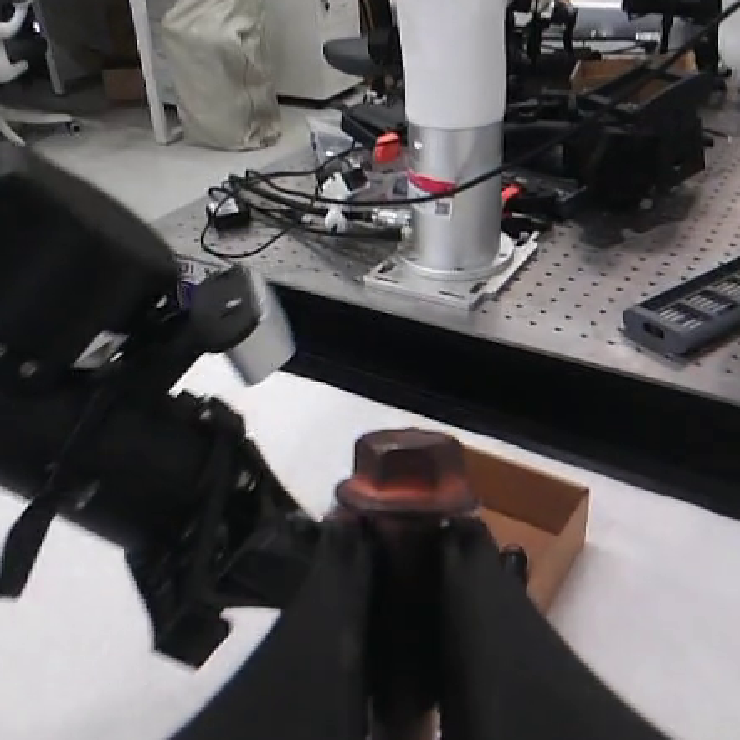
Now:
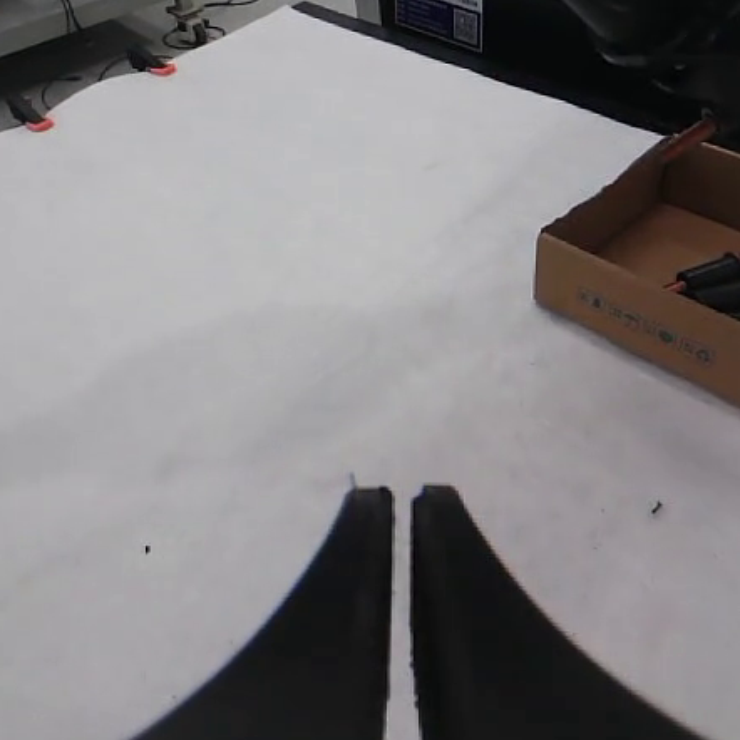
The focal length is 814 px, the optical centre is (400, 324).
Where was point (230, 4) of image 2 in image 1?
hidden
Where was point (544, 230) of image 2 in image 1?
hidden
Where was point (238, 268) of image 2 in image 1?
[23, 601]
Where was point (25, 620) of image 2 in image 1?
out of view
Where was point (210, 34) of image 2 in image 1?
hidden
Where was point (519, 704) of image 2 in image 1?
on the gripper
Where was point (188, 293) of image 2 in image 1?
out of view
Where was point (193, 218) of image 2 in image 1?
out of view
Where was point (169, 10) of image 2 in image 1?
out of view
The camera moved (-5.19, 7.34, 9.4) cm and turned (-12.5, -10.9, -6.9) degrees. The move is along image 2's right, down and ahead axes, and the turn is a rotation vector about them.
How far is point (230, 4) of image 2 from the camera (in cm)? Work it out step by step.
In image 1: hidden, so can't triangulate
Estimated depth ≈ 282.4 cm
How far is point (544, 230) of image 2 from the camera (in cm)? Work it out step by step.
In image 1: hidden, so can't triangulate
Estimated depth ≈ 47.8 cm
